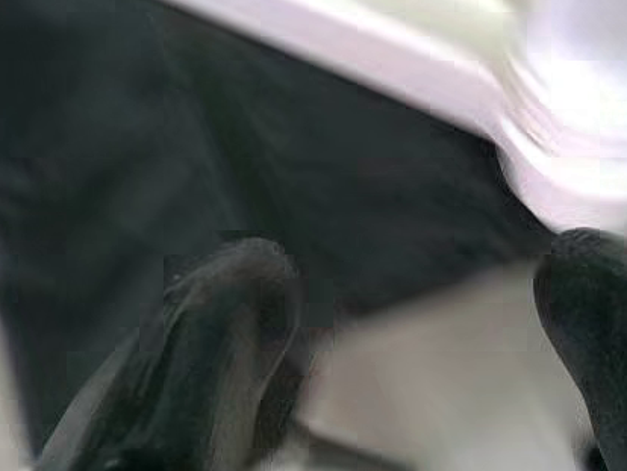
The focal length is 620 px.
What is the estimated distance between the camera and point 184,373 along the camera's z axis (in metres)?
0.067

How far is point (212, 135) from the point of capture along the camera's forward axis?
235 mm

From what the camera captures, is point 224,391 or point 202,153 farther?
point 202,153

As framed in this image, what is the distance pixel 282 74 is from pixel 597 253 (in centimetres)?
17.5

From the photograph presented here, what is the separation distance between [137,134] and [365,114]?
0.092m

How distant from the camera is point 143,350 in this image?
6.8 cm

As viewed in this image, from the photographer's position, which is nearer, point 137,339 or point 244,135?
point 137,339

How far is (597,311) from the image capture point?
7.5 cm

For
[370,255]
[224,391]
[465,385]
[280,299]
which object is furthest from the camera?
[465,385]

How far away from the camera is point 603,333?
2.87 inches

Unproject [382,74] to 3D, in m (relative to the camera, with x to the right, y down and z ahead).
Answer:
(0.025, -0.057, 0.214)

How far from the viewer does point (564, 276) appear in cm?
8.7

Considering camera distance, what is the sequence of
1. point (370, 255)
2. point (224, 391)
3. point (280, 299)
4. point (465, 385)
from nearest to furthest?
1. point (224, 391)
2. point (280, 299)
3. point (370, 255)
4. point (465, 385)

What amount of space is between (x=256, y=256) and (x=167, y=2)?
0.210 m

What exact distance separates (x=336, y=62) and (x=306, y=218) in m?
0.060

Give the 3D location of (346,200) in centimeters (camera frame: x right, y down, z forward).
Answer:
(1.2, -1.2, 20.9)

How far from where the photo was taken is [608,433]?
7.7 centimetres

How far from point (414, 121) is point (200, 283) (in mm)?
146

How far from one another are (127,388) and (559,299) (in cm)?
6.0

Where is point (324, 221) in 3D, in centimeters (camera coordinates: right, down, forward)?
(0.4, -0.5, 20.8)

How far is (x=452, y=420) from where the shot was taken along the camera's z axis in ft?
2.836

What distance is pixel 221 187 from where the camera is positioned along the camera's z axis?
225 millimetres

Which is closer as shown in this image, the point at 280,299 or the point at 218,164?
the point at 280,299
